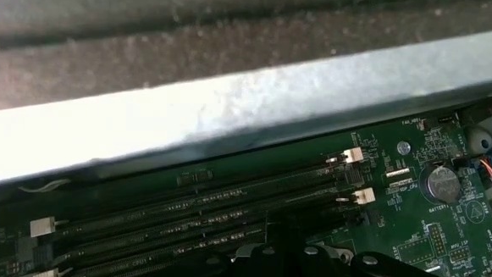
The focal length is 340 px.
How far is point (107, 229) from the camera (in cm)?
15.1
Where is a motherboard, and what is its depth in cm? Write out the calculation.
Position in the image: (394, 187)
Edge pixels: (14, 202), (487, 202)
Size in the image = 487 − 14 = 473 px
Actual size ≈ 24.9 cm
Distance from the camera = focal length × actual size / size in the image = 340 × 24.9 / 473 = 17.9 cm
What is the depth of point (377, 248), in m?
0.175
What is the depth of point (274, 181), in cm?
17.3
